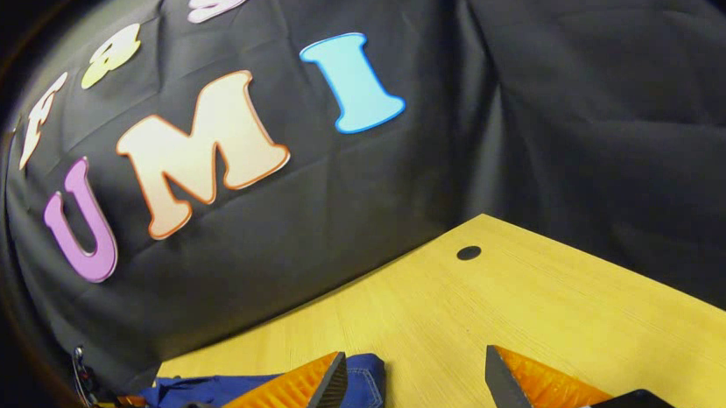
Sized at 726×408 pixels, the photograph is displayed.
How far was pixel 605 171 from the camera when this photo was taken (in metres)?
0.568

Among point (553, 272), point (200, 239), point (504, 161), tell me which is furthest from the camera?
point (504, 161)

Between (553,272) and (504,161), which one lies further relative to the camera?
(504,161)

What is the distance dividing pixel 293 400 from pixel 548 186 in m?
0.969

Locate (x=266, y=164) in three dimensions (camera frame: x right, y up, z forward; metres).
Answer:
(-0.222, 0.106, 0.612)

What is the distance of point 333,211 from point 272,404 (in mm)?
580

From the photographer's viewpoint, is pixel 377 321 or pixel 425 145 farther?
pixel 425 145

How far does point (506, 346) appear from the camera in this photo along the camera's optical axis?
31.0 centimetres

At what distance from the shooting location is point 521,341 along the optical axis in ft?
0.998

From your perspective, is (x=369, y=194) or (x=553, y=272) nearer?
(x=553, y=272)

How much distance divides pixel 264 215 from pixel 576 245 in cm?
97.2

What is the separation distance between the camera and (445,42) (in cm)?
70.4

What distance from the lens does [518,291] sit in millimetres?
409

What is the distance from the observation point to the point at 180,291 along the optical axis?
0.583m

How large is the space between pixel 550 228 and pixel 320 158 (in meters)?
0.819

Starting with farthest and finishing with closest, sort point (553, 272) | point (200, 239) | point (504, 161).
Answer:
point (504, 161)
point (200, 239)
point (553, 272)

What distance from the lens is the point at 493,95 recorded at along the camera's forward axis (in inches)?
30.92

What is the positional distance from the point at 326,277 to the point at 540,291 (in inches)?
19.62

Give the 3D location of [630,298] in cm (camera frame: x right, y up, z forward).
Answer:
(38.7, -14.7, 24.5)

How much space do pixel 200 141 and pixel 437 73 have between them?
2.103ft

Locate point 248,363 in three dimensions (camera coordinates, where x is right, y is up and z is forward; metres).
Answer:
(-0.285, -0.395, 0.507)

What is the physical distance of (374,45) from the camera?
0.655 meters

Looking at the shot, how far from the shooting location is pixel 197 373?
0.527m
